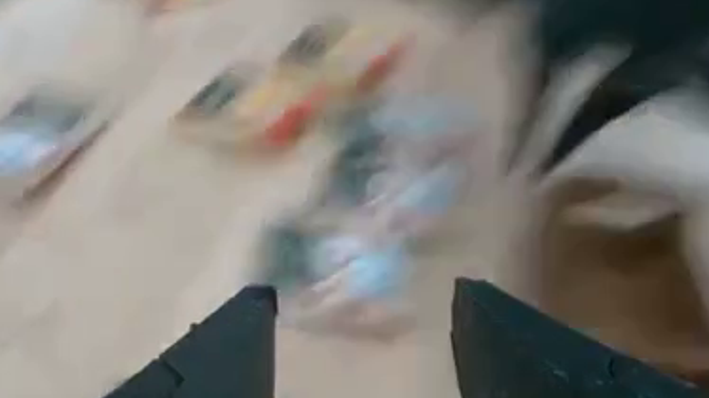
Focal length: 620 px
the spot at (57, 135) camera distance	34.5 cm
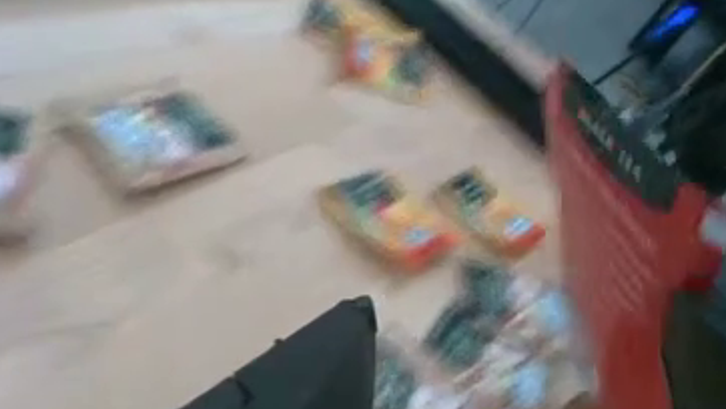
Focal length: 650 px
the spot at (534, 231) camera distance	44.2 cm
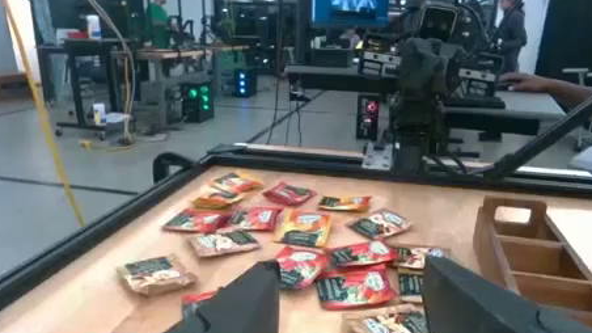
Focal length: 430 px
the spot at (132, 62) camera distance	453.1 cm
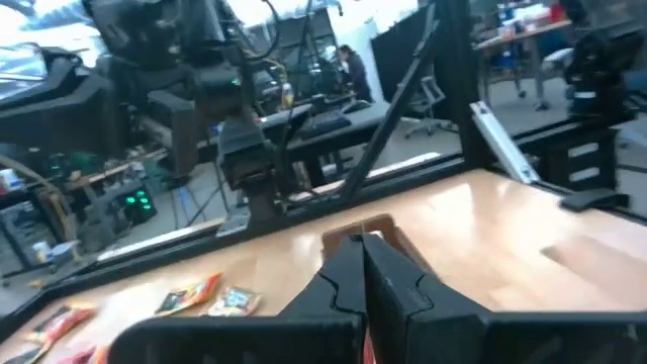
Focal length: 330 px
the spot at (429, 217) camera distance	42.1 cm
